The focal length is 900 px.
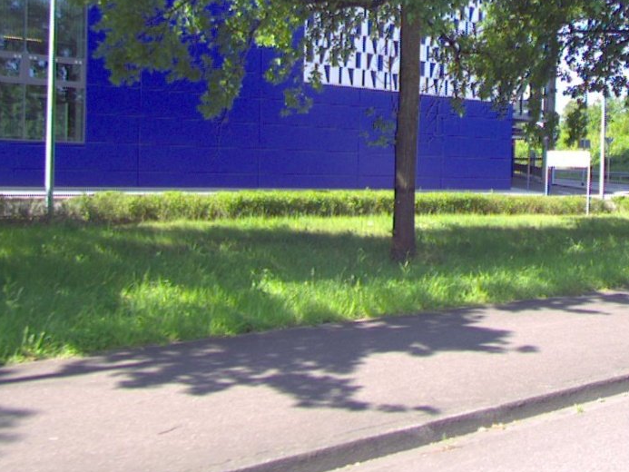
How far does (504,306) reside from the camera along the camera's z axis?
9.00m

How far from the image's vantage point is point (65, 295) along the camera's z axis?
8718 millimetres

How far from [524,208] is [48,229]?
50.5 feet

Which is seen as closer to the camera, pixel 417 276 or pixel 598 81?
pixel 417 276

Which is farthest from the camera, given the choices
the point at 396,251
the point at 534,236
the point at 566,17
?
the point at 566,17

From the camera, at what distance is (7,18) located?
4918 centimetres

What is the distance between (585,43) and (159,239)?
10757 mm

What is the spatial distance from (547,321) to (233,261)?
17.8 ft

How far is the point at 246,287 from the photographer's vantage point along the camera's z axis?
373 inches

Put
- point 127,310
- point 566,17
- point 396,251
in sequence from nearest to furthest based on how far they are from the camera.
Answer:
point 127,310, point 396,251, point 566,17

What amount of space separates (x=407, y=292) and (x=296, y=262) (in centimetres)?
421

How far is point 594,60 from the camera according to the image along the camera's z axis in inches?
874

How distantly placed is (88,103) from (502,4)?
18.2m

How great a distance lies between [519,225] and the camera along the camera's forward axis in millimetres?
21759

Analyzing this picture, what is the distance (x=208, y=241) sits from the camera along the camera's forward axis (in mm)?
15905

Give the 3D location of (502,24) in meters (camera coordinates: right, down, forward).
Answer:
(4.09, -4.44, 19.33)

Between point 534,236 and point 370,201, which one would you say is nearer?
point 534,236

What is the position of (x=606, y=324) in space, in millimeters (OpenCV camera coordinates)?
(2688, 778, 8334)

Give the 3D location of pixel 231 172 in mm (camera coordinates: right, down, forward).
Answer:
(-3399, -2528, 37161)

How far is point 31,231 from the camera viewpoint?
15571 millimetres

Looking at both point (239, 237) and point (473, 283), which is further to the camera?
point (239, 237)

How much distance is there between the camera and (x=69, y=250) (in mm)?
13983

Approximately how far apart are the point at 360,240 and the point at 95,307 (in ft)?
31.4
